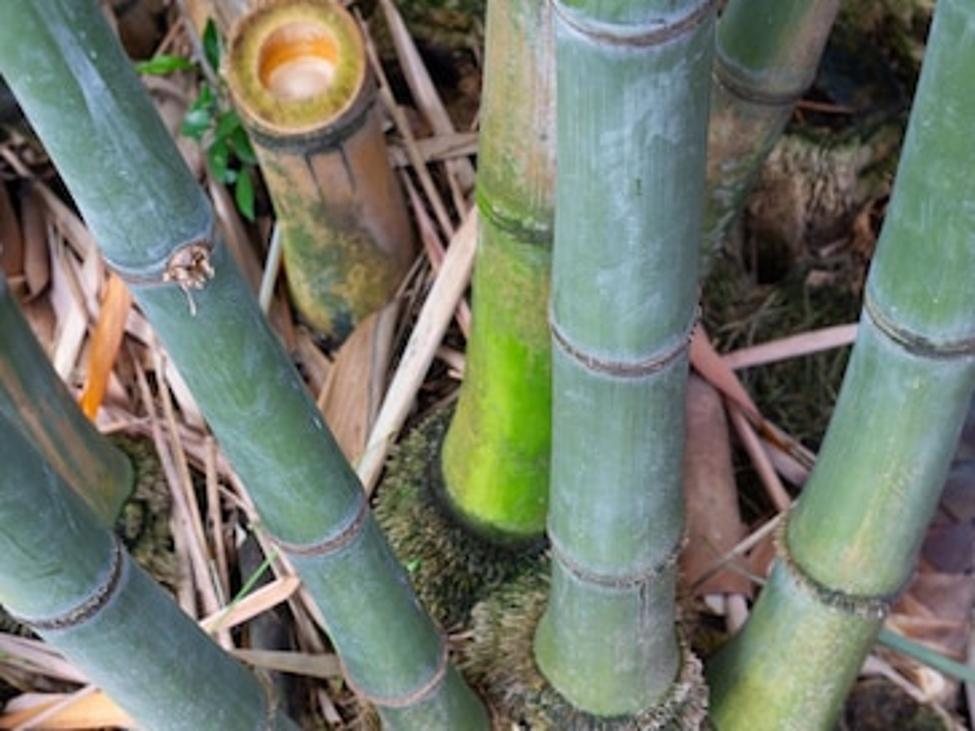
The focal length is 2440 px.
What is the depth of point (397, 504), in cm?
149.8
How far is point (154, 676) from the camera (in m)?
1.217
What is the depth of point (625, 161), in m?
1.101
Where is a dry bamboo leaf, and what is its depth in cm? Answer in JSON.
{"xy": [421, 349], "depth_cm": 152.7}
